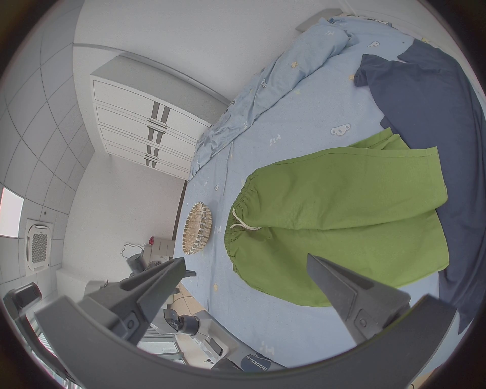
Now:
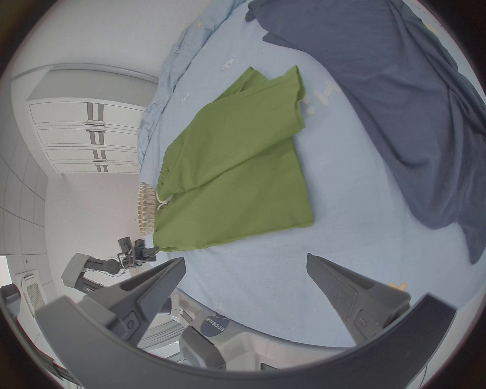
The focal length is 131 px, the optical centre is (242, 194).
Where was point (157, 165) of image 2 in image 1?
[222, 190]
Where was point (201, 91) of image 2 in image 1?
[301, 144]
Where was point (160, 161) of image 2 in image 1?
[226, 189]
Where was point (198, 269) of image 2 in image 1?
[255, 313]
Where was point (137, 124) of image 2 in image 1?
[197, 136]
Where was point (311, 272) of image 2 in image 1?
on the gripper
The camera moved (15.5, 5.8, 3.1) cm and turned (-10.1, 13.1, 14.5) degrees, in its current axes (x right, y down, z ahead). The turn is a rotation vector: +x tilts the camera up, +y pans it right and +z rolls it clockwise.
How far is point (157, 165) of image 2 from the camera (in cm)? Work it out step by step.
Match in image 1: (222, 190)
Lens distortion: too large to triangulate
Estimated depth ≈ 56.3 cm
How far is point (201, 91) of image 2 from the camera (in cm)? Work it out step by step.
Match in image 1: (301, 144)
Lens distortion: too large to triangulate
Estimated depth ≈ 29.7 cm
